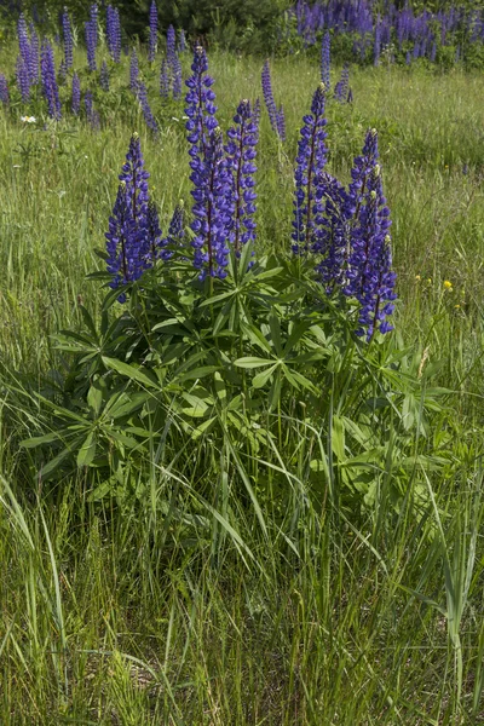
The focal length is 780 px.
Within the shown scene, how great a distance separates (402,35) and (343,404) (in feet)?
38.2

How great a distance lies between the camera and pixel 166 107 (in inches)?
253

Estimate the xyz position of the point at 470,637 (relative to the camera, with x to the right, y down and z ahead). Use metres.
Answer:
(0.50, 0.60, 1.70)

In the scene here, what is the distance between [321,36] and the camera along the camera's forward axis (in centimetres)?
1210

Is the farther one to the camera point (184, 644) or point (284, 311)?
point (284, 311)

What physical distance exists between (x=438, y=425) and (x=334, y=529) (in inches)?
16.8

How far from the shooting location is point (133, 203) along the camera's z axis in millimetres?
2174

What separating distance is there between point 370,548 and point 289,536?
0.23 metres

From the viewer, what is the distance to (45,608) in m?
1.69

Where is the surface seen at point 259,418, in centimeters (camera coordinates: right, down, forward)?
(5, 15, 213)

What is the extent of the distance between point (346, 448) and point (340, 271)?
0.54 metres

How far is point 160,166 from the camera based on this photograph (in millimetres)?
4680

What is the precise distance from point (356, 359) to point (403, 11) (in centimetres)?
1317

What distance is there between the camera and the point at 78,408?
84.0 inches

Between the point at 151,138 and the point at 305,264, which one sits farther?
the point at 151,138

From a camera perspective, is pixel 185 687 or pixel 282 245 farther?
pixel 282 245

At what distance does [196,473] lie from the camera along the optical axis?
2.12m

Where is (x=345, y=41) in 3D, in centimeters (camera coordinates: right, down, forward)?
(156, -485, 1179)

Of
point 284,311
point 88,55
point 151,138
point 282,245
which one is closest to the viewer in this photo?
point 284,311

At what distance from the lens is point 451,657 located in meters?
1.67

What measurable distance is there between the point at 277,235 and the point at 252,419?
2.09m

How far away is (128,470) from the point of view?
6.48ft

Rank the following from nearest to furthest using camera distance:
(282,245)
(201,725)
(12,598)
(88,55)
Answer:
(201,725) < (12,598) < (282,245) < (88,55)
